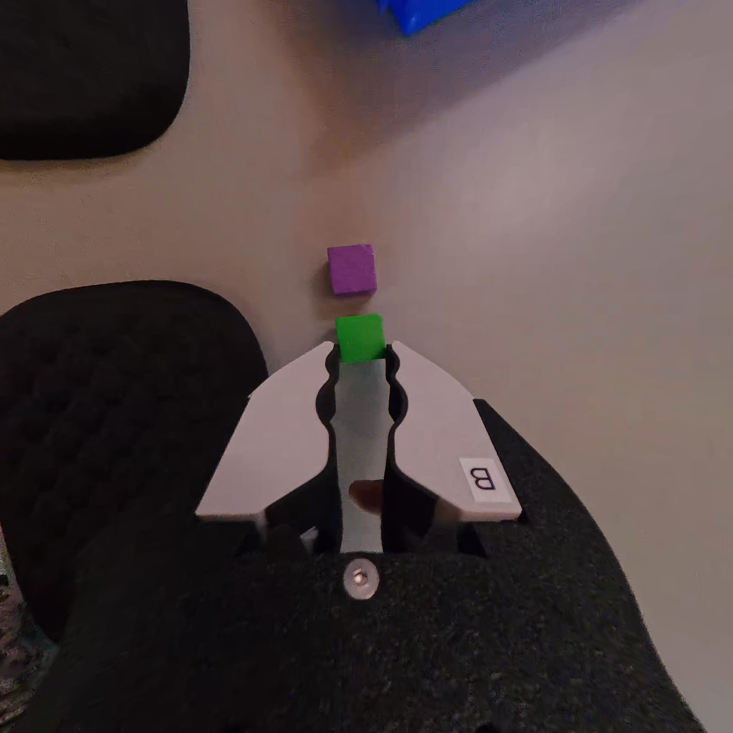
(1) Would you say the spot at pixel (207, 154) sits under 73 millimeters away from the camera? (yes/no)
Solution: no
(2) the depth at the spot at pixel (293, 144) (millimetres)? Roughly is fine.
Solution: 147 millimeters
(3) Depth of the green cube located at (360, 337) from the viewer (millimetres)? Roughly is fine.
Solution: 133 millimeters
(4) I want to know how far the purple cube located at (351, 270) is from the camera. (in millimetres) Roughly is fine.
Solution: 136 millimeters
